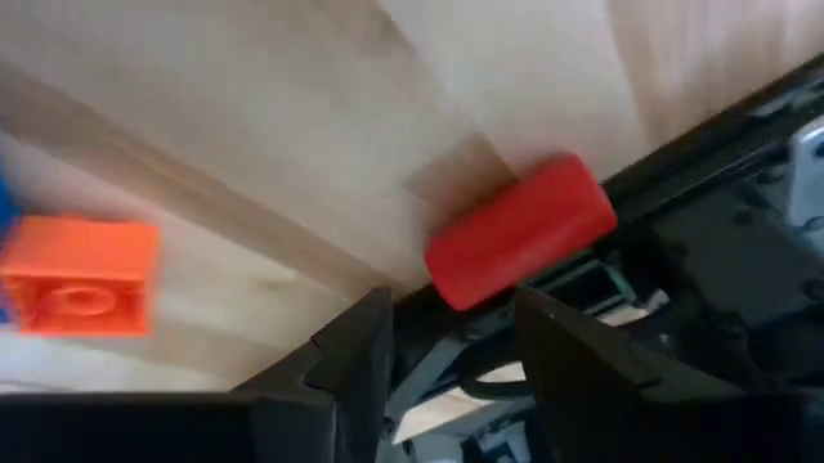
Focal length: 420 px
Suppose the arm on whichever side of the frame is closer handles the orange block near (77, 277). Is that the left-side arm? -> yes
In the picture, if the red block near (515, 232) slid a little to the right, would the sideways gap between the red block near (515, 232) and the orange block near (77, 277) widen? -> yes
